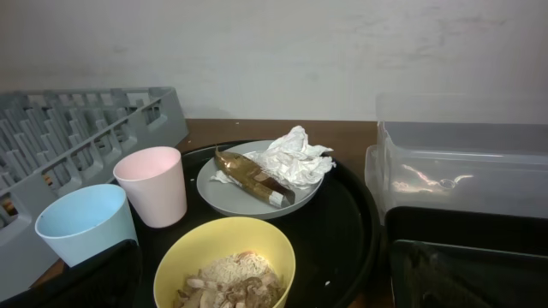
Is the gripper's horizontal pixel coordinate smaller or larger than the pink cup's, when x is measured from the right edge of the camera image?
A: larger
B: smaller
B: smaller

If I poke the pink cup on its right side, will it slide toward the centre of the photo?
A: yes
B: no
B: no

